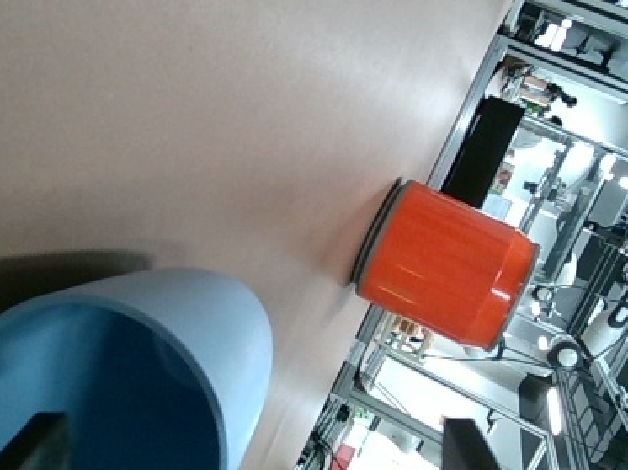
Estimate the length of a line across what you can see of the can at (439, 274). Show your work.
True span ≈ 16.8 cm
Edges: (417, 322), (470, 207)
Span in the image = √((470 - 417)² + (322 - 207)²) = 127 px
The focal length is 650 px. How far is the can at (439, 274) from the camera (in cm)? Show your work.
Depth = focal length × true span / span in the image = 650 × 16.8 / 127 = 86.0 cm
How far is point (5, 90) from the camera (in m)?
0.15
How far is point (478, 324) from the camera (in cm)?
82.8
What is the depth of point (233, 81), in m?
0.26
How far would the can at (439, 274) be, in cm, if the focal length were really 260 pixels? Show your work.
Depth = focal length × true span / span in the image = 260 × 16.8 / 127 = 34.4 cm
